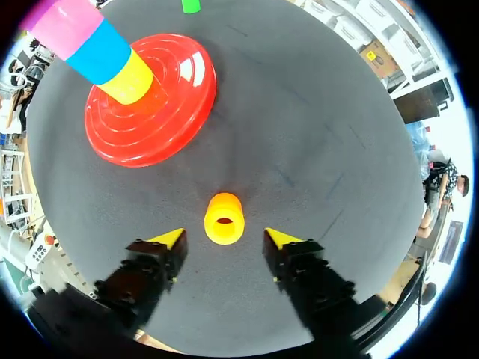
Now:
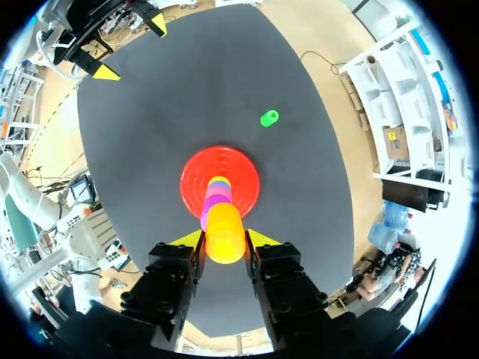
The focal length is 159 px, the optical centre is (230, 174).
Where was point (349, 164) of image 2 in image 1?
hidden
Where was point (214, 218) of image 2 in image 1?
moved
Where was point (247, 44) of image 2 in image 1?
out of view
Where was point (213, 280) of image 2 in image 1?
[210, 304]
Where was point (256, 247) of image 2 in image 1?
on the gripper
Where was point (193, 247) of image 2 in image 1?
on the gripper
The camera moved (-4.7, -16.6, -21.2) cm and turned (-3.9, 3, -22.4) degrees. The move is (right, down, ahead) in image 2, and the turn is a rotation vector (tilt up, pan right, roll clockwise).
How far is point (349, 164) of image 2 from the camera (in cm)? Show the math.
Match in image 1: hidden, so can't triangulate
Depth ≈ 112.4 cm
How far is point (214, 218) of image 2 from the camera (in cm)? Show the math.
Match in image 1: it moved, so can't triangulate
Depth ≈ 11.5 cm
